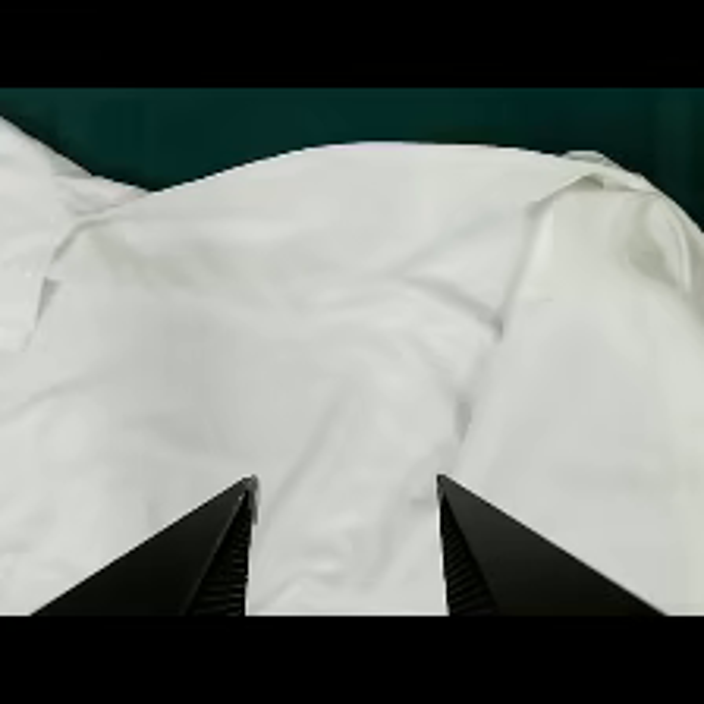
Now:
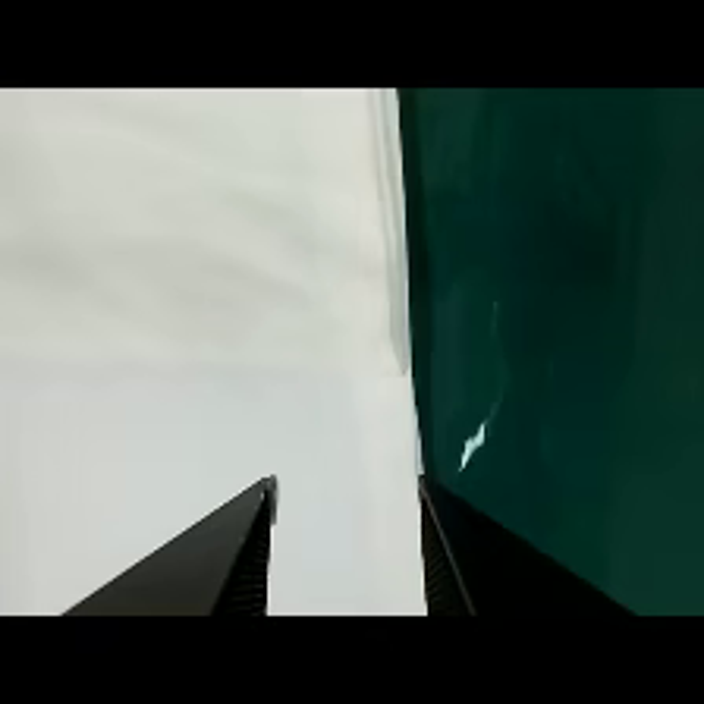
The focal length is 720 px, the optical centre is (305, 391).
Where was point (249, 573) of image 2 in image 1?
on the gripper
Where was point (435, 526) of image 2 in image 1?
on the gripper
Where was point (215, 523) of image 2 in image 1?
on the gripper
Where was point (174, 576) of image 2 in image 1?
on the gripper
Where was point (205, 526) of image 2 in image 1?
on the gripper
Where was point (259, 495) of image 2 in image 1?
on the gripper
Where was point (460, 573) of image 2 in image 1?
on the gripper
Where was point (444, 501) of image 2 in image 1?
on the gripper
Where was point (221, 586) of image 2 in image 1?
on the gripper
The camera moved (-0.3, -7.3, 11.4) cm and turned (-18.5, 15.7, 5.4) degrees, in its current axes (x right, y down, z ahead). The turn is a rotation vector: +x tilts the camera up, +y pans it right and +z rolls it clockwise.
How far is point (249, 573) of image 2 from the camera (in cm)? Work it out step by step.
Same point in image 1: it moves with the camera, so can't triangulate
Depth ≈ 14.1 cm
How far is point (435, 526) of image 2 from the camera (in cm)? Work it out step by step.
Same point in image 1: it moves with the camera, so can't triangulate
Depth ≈ 14.2 cm
